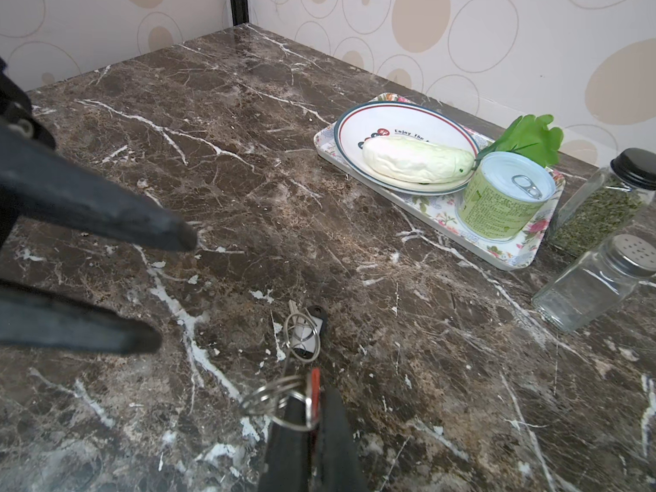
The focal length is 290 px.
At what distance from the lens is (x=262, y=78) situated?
0.524 metres

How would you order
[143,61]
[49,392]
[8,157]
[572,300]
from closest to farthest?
[8,157], [49,392], [572,300], [143,61]

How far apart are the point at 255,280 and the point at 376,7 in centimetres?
55.7

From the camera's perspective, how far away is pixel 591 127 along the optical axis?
0.484 meters

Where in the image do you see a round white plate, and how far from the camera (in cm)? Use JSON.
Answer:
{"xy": [350, 129], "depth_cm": 41.9}

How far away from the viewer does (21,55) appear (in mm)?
437

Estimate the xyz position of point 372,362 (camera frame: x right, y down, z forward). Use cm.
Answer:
(3.7, 9.1, 24.7)

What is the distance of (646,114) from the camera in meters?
0.441

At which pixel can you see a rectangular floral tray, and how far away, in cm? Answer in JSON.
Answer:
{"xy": [525, 246], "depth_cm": 34.0}

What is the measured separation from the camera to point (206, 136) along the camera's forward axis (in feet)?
1.317

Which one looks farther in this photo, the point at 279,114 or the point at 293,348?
the point at 279,114

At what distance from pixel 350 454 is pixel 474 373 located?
0.230 m

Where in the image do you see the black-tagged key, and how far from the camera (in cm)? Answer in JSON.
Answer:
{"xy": [306, 331], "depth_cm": 25.4}

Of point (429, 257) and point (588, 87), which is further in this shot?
point (588, 87)

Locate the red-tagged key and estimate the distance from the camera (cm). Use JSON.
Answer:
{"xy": [315, 379], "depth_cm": 10.7}

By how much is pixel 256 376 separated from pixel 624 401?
12.01 inches

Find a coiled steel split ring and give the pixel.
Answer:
(277,396)

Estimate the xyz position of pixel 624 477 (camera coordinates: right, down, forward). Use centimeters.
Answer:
(21.4, 15.7, 22.2)

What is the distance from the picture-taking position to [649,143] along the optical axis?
0.457m

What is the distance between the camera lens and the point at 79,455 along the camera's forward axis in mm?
186

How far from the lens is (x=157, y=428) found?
0.200 m

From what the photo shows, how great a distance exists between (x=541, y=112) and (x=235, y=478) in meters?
0.635

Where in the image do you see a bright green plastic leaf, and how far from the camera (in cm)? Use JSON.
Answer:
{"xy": [532, 133], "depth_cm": 32.3}
